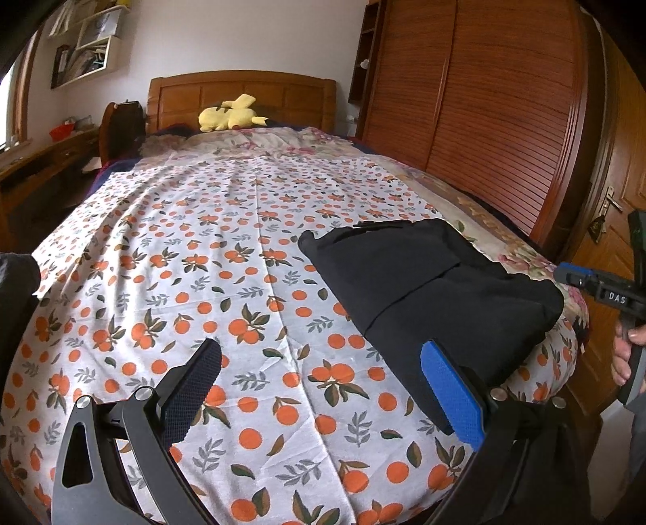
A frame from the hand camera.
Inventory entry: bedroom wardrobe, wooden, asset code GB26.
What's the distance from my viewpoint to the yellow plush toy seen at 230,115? Maybe 53.8 in.
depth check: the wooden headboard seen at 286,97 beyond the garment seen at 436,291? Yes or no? yes
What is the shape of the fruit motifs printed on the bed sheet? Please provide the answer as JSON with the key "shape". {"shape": "round"}
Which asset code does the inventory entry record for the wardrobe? The asset code recorded for the wardrobe is GB26.
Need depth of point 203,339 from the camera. 10.6 in from the camera.
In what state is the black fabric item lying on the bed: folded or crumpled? The black fabric item is folded.
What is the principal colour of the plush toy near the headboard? The plush toy is principally yellow.
